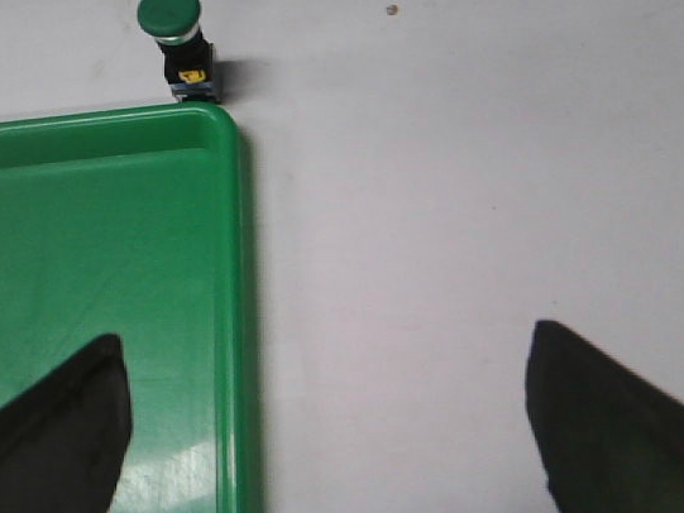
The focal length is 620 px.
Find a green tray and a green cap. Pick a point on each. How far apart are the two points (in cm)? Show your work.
Green tray: pixel (71, 229), depth: about 39.0 cm
Green cap: pixel (170, 8), depth: about 36.5 cm
Gap across the image: about 14.6 cm
Depth gap = 39.0 - 36.5 = 2.5 cm
Total distance = sqrt(gap across the image^2 + depth gap^2) = sqrt(14.6^2 + 2.5^2) = 14.8 cm
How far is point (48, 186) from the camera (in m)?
0.405
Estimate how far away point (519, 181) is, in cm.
38.7
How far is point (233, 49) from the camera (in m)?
0.446
